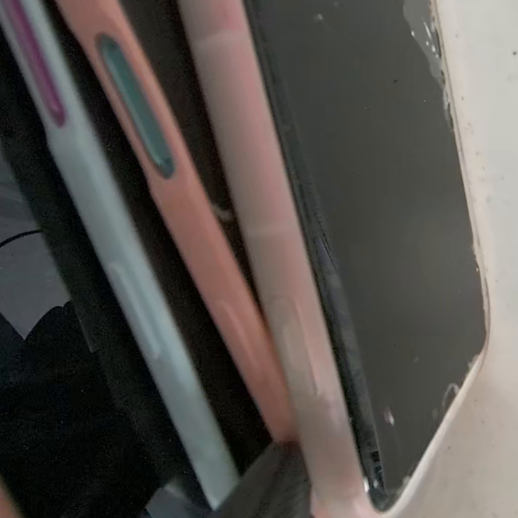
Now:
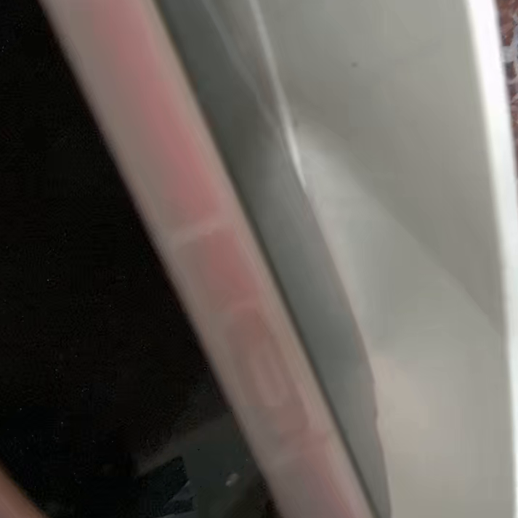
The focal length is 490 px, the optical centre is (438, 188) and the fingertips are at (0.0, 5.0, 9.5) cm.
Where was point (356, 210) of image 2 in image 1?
[494, 187]
